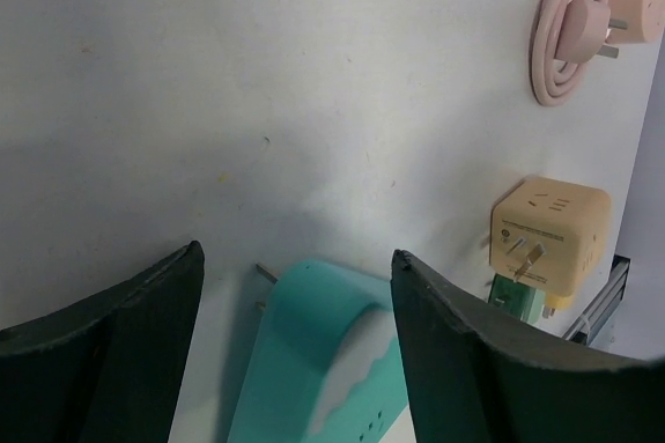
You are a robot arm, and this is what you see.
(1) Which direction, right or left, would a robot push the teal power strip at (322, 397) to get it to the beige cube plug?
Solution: right
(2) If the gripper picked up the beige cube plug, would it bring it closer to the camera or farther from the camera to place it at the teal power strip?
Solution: closer
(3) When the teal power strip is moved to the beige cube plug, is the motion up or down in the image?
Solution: up
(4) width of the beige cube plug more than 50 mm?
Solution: yes
